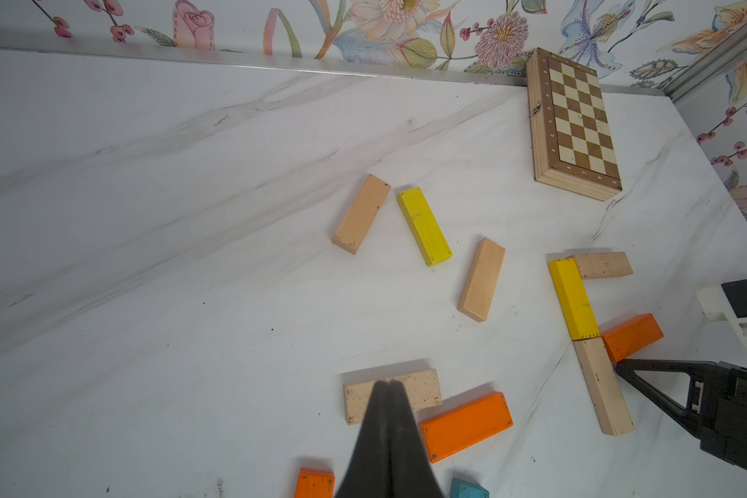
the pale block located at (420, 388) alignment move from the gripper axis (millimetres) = 30 right / 147 down
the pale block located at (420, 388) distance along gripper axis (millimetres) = 115
